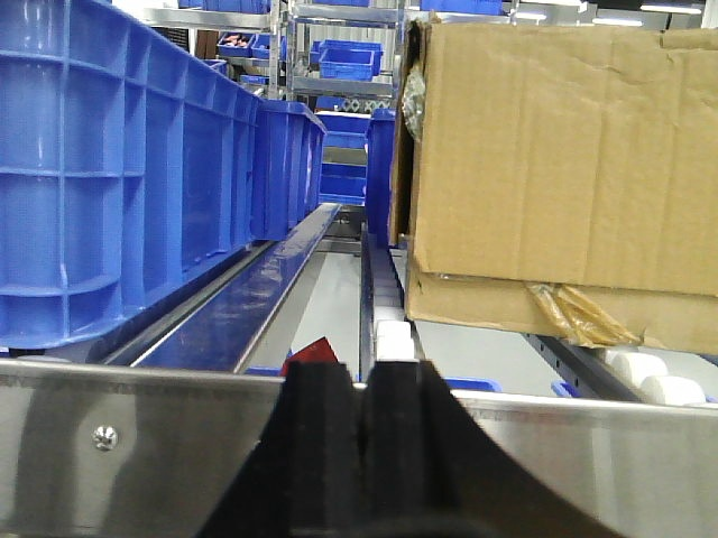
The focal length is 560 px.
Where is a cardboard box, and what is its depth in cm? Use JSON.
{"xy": [561, 168], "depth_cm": 34.0}
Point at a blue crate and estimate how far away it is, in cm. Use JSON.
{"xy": [113, 168], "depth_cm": 28.1}
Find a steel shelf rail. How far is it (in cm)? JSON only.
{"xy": [136, 438], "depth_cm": 21.6}
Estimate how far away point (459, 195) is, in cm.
35.0
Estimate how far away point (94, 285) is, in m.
0.27
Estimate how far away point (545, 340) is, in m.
0.39
